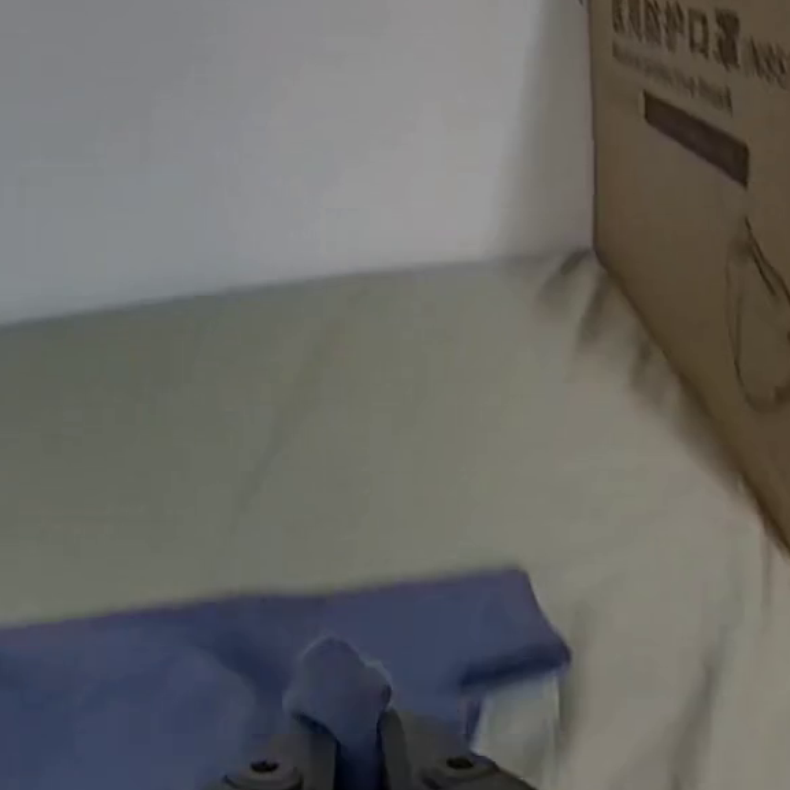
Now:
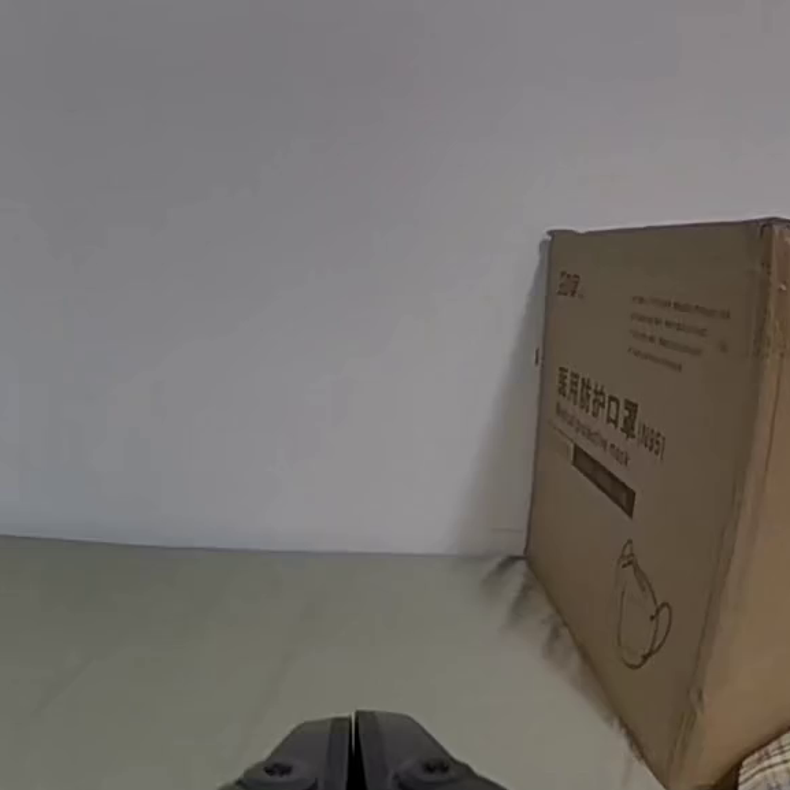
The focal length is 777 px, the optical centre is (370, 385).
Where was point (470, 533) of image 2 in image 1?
[517, 226]
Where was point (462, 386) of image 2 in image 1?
[485, 38]
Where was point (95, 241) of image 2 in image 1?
out of view
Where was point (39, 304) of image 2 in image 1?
out of view
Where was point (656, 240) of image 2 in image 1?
out of view
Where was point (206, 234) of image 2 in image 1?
out of view
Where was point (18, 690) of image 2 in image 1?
out of view
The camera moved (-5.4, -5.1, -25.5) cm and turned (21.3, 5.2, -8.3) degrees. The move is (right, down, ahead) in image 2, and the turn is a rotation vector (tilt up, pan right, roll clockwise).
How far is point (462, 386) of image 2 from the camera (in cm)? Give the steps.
Match in image 1: (485, 38)
Lens distortion: too large to triangulate
Depth by eye ≈ 115.2 cm
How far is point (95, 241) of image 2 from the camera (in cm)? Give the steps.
Match in image 1: out of view, so can't triangulate
Depth by eye ≈ 108.2 cm
